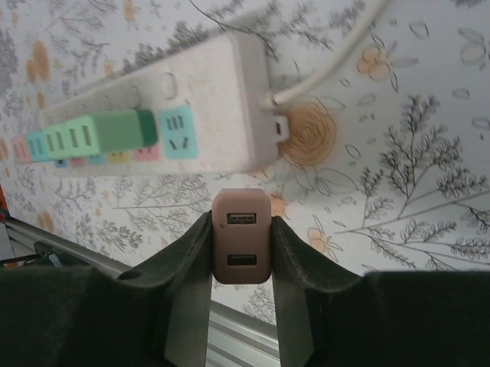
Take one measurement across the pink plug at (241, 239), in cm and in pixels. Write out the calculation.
Real span ≈ 4.1 cm
Edge pixels: (241, 189), (241, 284)
Span in pixels = 284 − 189 = 95 px
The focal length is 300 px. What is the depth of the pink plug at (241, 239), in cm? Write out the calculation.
Distance from the camera = focal length × real span / span in pixels = 300 × 4.1 / 95 = 12.9 cm
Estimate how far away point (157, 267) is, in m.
0.08
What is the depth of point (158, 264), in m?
0.08
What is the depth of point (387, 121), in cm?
15.1
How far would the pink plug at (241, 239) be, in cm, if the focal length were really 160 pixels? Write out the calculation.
Distance from the camera = focal length × real span / span in pixels = 160 × 4.1 / 95 = 6.9 cm
